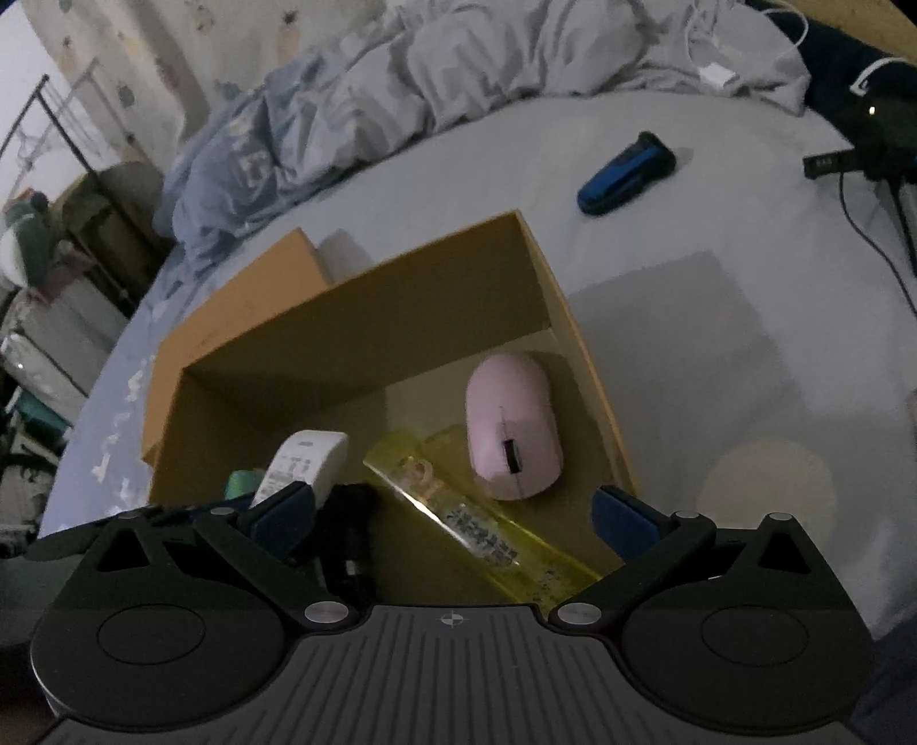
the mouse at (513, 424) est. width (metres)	0.06
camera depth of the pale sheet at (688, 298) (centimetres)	31
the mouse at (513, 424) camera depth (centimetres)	27
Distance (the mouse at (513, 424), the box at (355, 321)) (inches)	5
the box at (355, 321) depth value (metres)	0.30
